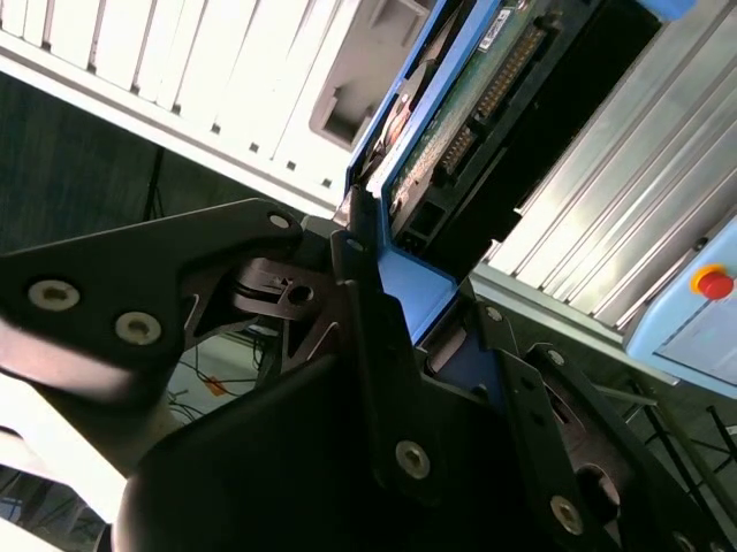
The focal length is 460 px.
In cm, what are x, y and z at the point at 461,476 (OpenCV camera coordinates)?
(1.5, 3.3, 7.4)

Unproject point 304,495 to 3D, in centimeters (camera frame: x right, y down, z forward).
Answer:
(-0.8, 3.0, 6.1)

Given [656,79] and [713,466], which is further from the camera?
[713,466]

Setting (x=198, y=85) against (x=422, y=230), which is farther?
(x=198, y=85)

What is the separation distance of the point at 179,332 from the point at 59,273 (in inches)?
0.82

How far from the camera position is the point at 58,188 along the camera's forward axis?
1340mm

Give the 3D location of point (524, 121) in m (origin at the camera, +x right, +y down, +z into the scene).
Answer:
(0.039, -0.038, 0.113)

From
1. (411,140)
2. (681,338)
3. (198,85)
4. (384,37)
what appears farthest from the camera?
(681,338)

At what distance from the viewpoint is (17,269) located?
0.068m

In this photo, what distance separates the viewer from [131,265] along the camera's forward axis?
0.256 feet

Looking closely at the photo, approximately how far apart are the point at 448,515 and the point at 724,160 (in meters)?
0.542

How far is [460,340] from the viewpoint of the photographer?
0.406 feet

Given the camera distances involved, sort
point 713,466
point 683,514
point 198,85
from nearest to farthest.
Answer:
point 683,514 → point 198,85 → point 713,466

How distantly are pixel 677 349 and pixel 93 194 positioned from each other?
1.470 metres

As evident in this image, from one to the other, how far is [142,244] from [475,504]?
0.237 ft

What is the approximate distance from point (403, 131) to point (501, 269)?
382 millimetres

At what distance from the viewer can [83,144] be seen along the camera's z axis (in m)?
1.271

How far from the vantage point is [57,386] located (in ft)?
0.214

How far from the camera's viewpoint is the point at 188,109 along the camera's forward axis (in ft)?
1.420

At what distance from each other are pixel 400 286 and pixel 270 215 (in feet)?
0.145

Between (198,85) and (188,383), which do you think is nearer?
(198,85)

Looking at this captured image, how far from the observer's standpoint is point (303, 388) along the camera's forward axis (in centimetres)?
7.6

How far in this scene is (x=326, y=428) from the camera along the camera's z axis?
0.071 m
